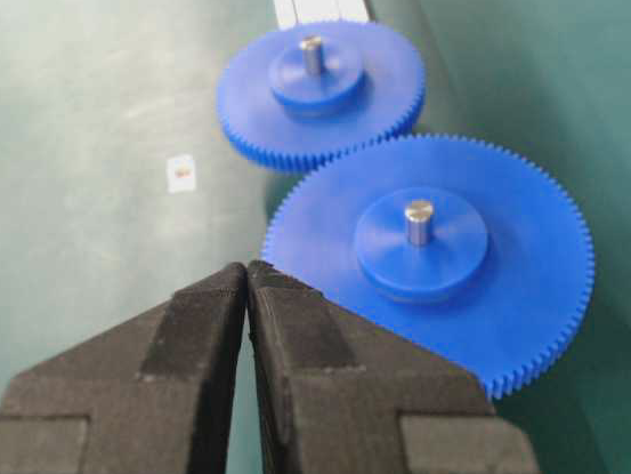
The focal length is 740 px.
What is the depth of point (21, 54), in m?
0.558
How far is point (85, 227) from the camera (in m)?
0.444
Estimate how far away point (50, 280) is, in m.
0.424
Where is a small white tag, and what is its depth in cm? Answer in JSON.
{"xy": [180, 166], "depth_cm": 45.9}
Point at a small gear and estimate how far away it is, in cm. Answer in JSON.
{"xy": [315, 91], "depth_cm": 39.3}
